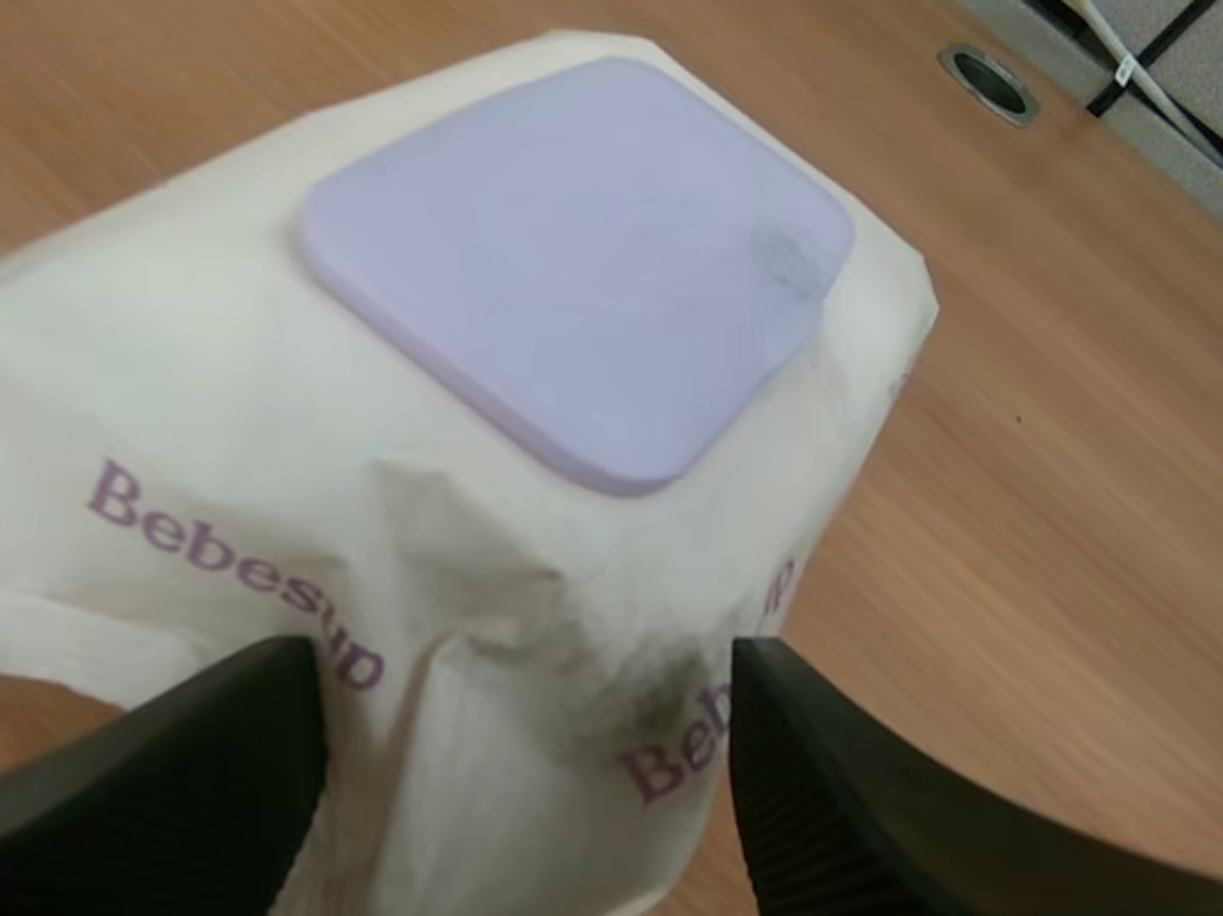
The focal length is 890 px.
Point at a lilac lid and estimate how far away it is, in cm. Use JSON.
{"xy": [596, 260], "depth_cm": 14.1}
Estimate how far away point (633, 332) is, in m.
0.14
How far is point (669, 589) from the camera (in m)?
0.14
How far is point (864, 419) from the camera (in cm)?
16.8
